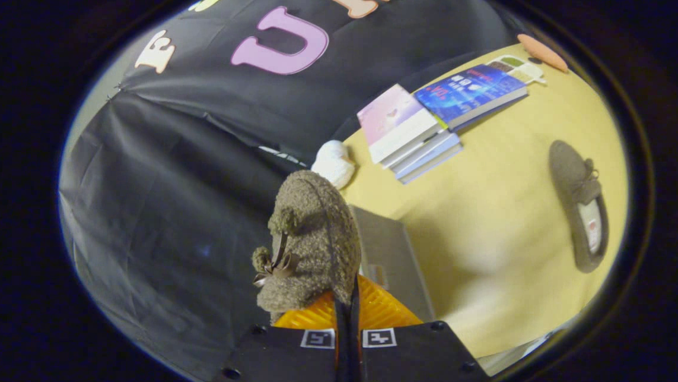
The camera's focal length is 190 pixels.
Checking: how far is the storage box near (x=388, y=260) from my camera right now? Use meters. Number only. 0.256
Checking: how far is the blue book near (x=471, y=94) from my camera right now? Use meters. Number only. 0.295
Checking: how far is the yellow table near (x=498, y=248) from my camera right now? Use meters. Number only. 0.220
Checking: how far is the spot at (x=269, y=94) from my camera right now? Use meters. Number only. 0.640
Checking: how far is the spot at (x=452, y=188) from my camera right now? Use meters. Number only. 0.333
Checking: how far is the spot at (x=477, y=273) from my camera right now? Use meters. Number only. 0.229
